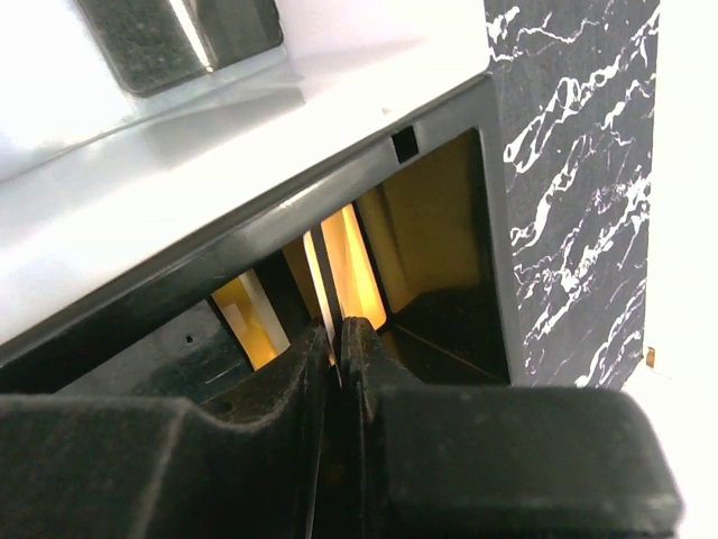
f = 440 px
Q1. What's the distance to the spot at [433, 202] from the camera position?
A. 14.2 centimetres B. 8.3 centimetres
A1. A

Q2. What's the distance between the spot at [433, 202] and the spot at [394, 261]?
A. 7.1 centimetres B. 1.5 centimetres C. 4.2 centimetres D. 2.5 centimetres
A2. C

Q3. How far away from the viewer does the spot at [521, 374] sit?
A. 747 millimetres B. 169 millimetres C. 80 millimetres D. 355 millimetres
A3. B

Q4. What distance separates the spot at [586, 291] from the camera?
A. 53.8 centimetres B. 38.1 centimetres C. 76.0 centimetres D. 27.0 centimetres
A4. B

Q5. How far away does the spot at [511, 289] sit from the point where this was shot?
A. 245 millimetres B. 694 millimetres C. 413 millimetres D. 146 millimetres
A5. D

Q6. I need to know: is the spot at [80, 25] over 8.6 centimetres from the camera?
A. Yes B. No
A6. A

